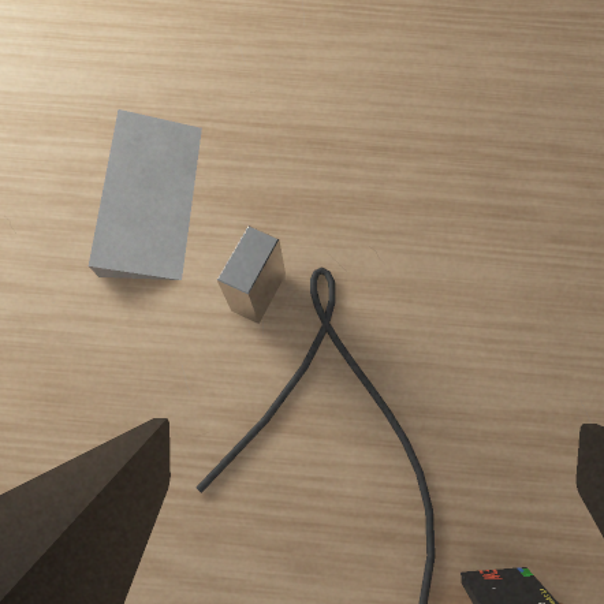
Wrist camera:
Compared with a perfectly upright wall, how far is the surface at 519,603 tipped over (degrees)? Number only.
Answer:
15
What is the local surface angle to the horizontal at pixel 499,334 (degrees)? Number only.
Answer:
0
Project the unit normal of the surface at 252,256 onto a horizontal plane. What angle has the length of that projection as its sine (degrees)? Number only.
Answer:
0
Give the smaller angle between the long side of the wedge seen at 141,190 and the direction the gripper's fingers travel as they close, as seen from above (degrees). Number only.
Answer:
89
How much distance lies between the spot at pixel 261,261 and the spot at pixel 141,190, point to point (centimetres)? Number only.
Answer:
13.7
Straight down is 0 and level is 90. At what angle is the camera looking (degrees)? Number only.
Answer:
18
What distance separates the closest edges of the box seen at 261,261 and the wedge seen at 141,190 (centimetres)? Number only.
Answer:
4.4
